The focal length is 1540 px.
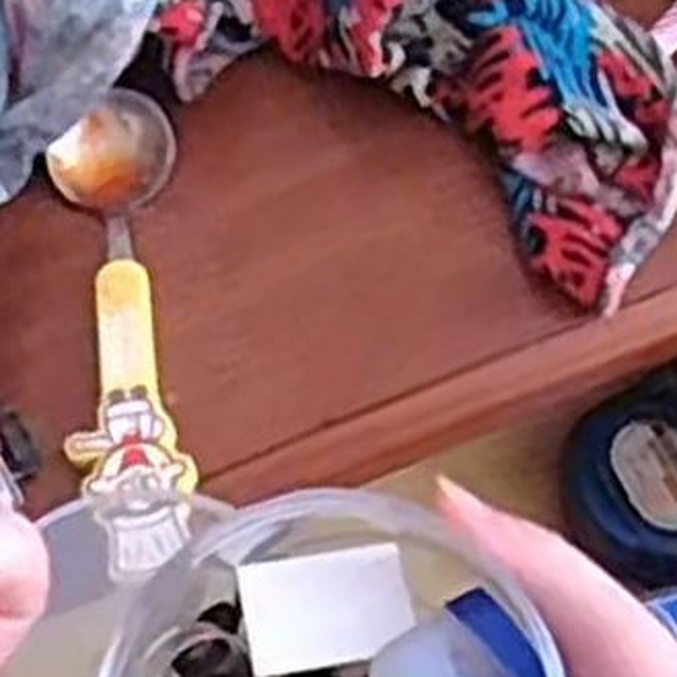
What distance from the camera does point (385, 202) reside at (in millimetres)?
472

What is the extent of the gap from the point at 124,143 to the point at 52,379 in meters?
0.079

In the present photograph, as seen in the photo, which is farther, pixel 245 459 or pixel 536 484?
pixel 536 484

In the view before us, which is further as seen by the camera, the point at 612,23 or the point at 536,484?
the point at 536,484

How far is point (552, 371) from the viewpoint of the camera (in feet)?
1.469

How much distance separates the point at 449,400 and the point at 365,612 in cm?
9.2

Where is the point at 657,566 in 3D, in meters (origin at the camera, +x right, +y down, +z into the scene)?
(0.110, 0.078, 0.541)

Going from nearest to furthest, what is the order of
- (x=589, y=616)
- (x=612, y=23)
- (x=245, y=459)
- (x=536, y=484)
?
(x=589, y=616) → (x=245, y=459) → (x=612, y=23) → (x=536, y=484)

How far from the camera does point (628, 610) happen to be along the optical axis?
354 mm

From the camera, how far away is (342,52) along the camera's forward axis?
471mm

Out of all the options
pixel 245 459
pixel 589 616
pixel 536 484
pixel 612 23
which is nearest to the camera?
pixel 589 616

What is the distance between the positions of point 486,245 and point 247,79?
98 mm

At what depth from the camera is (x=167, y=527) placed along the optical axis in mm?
413

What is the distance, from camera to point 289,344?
1.472 ft

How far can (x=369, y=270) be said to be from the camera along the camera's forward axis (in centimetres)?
46.1

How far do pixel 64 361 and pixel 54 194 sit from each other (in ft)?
0.193

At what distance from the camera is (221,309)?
1.484 feet

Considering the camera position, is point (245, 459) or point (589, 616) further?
point (245, 459)

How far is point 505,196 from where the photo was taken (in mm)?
467

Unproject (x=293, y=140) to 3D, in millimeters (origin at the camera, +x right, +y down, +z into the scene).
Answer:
(-14, -63, 484)

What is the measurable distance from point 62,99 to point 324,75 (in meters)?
0.087

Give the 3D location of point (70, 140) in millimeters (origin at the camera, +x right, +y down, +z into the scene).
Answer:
(-84, -62, 477)

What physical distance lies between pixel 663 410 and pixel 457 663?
246mm
